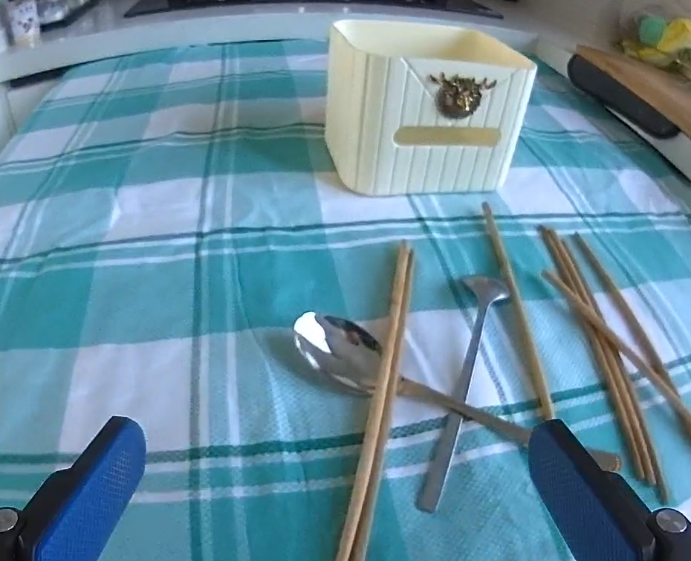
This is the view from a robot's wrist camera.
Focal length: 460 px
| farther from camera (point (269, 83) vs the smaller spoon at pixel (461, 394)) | Point (269, 83). |
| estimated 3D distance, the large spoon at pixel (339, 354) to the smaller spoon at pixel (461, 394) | 73 millimeters. |
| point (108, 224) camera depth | 328 millimeters. |
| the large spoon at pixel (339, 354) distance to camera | 240 millimeters. |
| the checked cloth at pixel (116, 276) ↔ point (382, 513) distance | 230 millimeters. |
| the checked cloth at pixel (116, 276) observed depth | 291 millimeters. |
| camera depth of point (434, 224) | 362 millimeters. |
